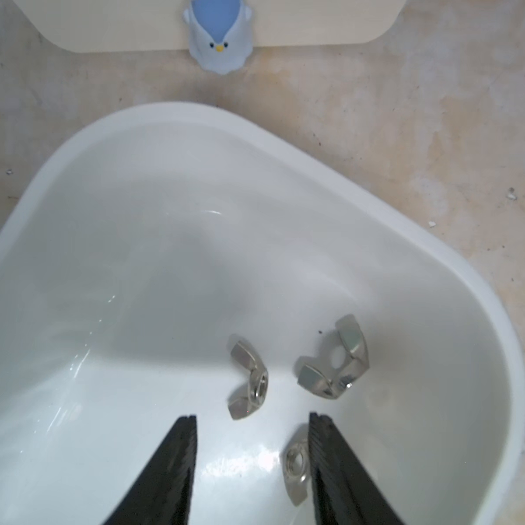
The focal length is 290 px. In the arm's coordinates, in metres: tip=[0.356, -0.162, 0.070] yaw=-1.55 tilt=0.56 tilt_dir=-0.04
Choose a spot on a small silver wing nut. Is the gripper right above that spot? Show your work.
Small silver wing nut: at (295, 467)
Where the gripper would land: (257, 382)
Offset right in the picture ≈ 0.019 m
Offset up in the picture ≈ -0.038 m
Picture right, in the arm's axes = (cos(yaw), sin(yaw)) = (cos(-1.55), sin(-1.55)) = (0.021, -1.000)
Picture up, in the arm's axes = (-sin(yaw), cos(yaw)) = (1.000, 0.021)
Move = offset right × picture right + offset up × picture up = 0.019 × (0.021, -1.000) + (-0.038) × (1.000, 0.021) = (-0.038, -0.020) m
Target = tip + move = (0.356, -0.162) + (-0.038, -0.020) = (0.318, -0.182) m
Length of the move = √((-0.038)² + (-0.020)²) = 0.043 m
Lined up (within 0.02 m)? 0.043 ≥ 0.02, so no
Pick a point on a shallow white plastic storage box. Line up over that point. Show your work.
Shallow white plastic storage box: at (169, 113)
Where the gripper would land: (257, 382)
Offset right in the picture ≈ -0.027 m
Offset up in the picture ≈ 0.091 m
Picture right, in the arm's axes = (cos(yaw), sin(yaw)) = (cos(-1.55), sin(-1.55)) = (0.021, -1.000)
Picture up, in the arm's axes = (-sin(yaw), cos(yaw)) = (1.000, 0.021)
Move = offset right × picture right + offset up × picture up = -0.027 × (0.021, -1.000) + 0.091 × (1.000, 0.021) = (0.090, 0.029) m
Target = tip + move = (0.356, -0.162) + (0.090, 0.029) = (0.446, -0.133) m
Length of the move = √(0.090² + 0.029²) = 0.095 m
Already lined up (within 0.02 m)? 0.095 ≥ 0.02, so no
